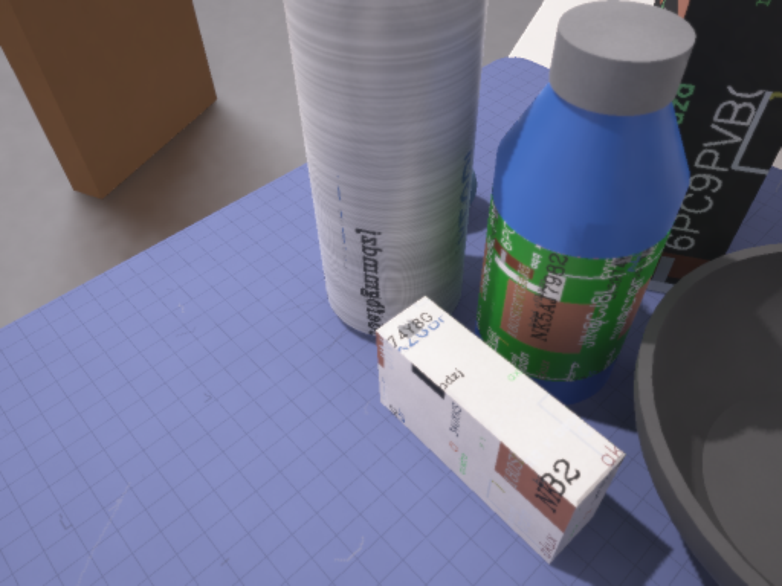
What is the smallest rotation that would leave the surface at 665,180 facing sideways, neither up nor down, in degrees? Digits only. 27
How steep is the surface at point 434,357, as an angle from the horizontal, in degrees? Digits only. 0
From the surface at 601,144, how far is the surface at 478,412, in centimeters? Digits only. 7.4
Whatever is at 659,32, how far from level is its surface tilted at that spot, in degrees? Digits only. 0
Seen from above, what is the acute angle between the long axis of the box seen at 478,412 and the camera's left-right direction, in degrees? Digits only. 48
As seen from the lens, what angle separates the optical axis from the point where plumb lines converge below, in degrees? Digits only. 42
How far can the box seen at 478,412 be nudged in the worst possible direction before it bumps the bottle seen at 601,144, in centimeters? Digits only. 1.4
